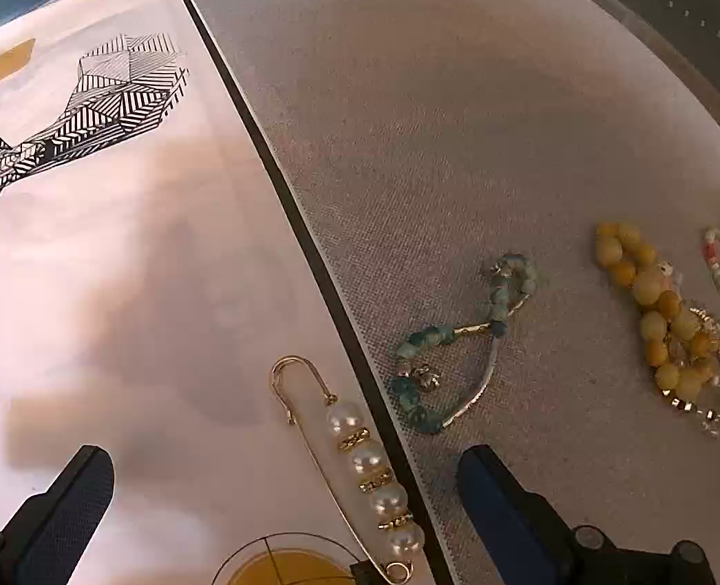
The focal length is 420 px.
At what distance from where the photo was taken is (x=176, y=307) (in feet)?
0.43

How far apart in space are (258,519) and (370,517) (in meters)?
0.03

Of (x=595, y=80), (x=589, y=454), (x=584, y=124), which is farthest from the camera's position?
(x=595, y=80)

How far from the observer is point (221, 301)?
0.13 m

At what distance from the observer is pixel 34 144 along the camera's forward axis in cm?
16.3

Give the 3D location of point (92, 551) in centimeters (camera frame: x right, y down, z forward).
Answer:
(-7.8, 7.9, 9.2)

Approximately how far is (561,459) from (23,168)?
262mm

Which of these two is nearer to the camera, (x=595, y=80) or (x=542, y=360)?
(x=542, y=360)

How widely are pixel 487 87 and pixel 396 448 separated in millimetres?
186

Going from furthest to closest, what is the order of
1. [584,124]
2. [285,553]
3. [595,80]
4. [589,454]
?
[595,80] → [584,124] → [589,454] → [285,553]

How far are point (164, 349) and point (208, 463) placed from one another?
39 mm

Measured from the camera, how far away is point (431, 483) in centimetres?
11.5

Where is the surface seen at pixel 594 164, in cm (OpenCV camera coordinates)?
(12.1, -6.6, 18.6)

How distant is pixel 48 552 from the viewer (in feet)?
0.18

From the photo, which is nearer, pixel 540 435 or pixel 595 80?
pixel 540 435

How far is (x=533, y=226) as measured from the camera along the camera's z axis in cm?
16.1

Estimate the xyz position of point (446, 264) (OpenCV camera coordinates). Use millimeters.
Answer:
(31, -10, 148)

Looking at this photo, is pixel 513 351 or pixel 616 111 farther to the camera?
pixel 616 111

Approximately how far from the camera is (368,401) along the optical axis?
124 millimetres

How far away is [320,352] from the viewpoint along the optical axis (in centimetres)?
12.9

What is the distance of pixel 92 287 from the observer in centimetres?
13.1

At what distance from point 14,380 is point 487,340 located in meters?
0.17

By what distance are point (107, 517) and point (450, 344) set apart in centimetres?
12.1
